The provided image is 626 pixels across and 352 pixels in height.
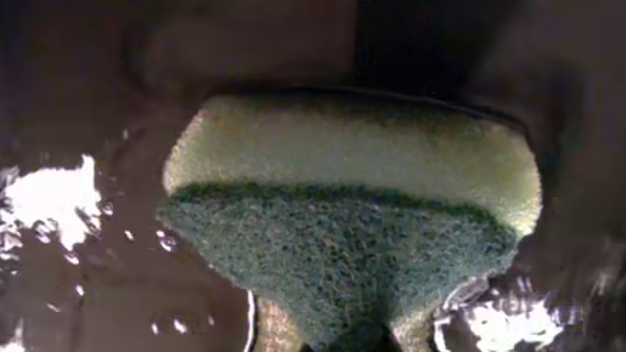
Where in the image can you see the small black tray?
[39, 295]

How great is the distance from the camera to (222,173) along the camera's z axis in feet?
0.27

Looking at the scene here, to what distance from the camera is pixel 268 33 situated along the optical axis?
85 mm

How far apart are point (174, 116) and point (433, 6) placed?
0.176 feet

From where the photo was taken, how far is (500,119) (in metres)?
0.08

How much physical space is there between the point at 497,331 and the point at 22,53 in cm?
11.4

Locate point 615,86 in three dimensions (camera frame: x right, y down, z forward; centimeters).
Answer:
(5.3, -1.6, 7.7)

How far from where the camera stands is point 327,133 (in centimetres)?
7.8

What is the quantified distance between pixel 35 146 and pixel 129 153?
0.81 inches

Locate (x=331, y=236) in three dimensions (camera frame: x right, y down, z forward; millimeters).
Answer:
(3, 10, 79)

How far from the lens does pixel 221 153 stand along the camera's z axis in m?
0.08

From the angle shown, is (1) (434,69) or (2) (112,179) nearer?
(1) (434,69)

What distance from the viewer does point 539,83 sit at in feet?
0.26

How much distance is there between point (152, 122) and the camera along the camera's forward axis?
0.316ft

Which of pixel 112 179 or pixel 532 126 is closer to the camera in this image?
pixel 532 126

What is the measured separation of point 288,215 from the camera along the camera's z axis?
0.08 m
